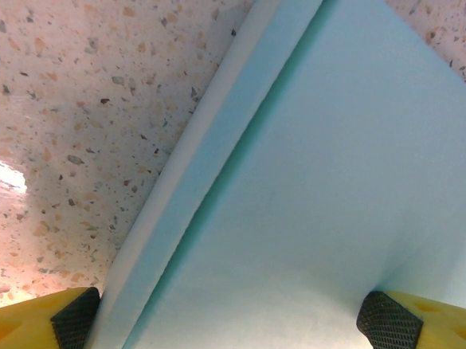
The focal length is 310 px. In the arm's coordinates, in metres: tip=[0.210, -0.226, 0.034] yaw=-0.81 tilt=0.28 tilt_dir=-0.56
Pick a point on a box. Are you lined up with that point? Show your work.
Box: at (294, 183)
Where the gripper would land: (234, 304)
Error right in the image ≈ 0.014 m
Error up in the image ≈ 0.039 m
Image right, in the arm's axes = (cos(yaw), sin(yaw)) = (cos(-0.81), sin(-0.81)) = (0.689, -0.724)
Image up, in the arm's axes = (-sin(yaw), cos(yaw)) = (0.724, 0.689)
Move = error right × image right + error up × image up = 0.014 × (0.689, -0.724) + 0.039 × (0.724, 0.689) = (0.038, 0.017) m
New position = tip + move = (0.210, -0.226) + (0.038, 0.017) = (0.248, -0.209) m
Distance to move = √(0.038² + 0.017²) = 0.042 m
Lined up (within 0.02 m)? 0.042 ≥ 0.02, so no
